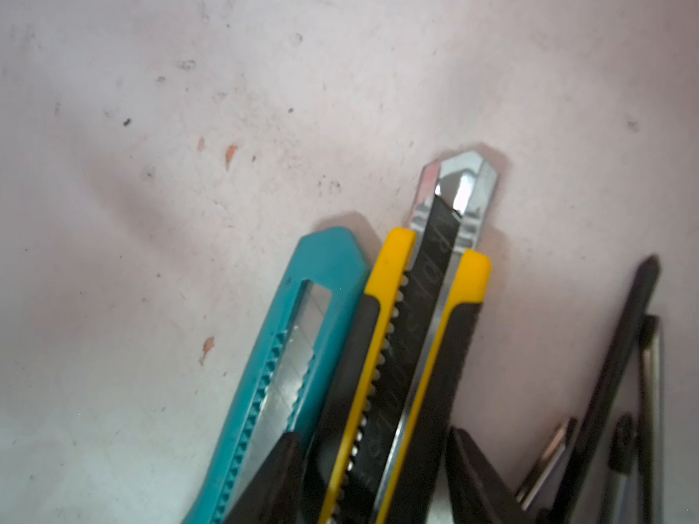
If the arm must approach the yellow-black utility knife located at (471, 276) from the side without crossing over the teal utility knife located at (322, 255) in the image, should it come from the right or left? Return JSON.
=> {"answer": "right"}
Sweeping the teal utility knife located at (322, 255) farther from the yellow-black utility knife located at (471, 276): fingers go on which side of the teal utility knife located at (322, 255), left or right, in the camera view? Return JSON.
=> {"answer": "right"}
